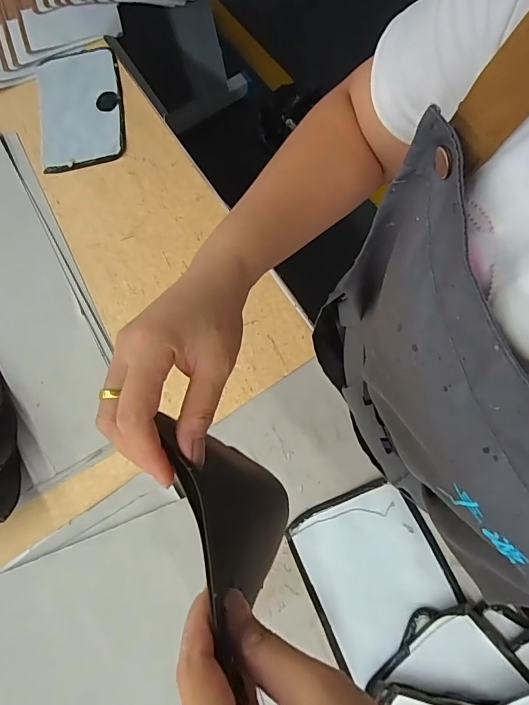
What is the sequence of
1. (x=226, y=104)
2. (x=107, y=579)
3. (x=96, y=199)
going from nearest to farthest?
(x=107, y=579)
(x=96, y=199)
(x=226, y=104)

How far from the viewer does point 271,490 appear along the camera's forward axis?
39.6 centimetres

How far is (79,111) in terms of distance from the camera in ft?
2.042

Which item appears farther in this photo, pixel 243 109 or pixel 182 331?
pixel 243 109

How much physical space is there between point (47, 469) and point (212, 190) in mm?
437

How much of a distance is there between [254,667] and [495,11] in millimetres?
305

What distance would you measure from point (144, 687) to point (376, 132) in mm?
614

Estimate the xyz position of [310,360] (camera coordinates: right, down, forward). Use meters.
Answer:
(0.060, 0.005, 0.541)

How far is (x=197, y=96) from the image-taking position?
1.268 m

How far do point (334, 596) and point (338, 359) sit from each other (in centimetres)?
26.4

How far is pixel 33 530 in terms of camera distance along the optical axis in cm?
53.4

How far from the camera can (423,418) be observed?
0.218 metres

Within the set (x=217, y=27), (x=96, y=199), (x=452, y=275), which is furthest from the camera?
(x=217, y=27)

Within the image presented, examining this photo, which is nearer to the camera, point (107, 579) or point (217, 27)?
point (107, 579)

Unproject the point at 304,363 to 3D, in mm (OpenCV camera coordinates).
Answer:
(52, 11, 542)

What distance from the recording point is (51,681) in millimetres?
509

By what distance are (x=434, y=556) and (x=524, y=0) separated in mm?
508

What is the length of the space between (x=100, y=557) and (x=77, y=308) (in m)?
0.316

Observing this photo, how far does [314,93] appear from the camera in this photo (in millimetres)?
1142

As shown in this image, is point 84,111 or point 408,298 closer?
point 408,298

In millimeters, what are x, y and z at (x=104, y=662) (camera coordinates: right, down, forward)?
(-183, 347, 510)

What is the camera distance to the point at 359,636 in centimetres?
49.0

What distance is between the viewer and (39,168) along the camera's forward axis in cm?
61.5
